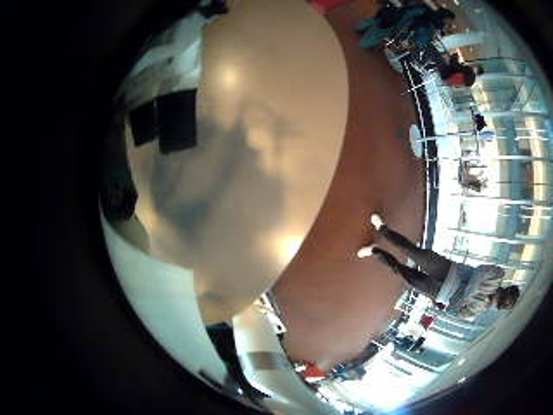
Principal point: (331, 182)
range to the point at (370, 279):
1.482 metres
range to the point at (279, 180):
0.153 metres
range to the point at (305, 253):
1.013 metres
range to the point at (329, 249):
1.134 metres
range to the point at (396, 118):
1.730 metres
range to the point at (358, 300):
1.384 metres
